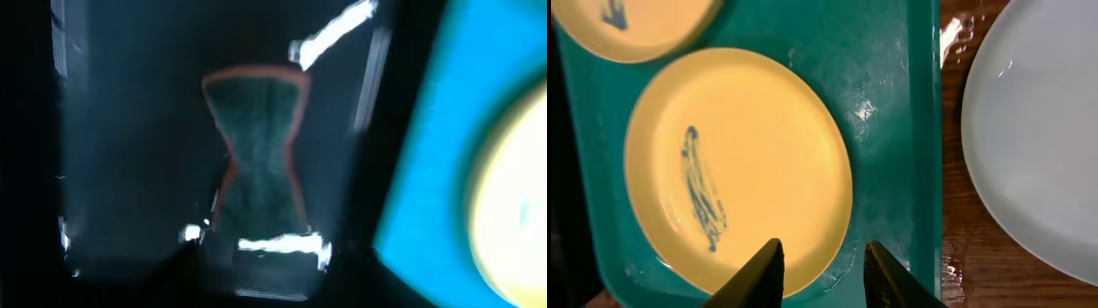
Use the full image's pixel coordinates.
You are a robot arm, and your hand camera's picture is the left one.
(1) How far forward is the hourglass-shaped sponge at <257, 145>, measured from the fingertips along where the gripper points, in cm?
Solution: 7.0 centimetres.
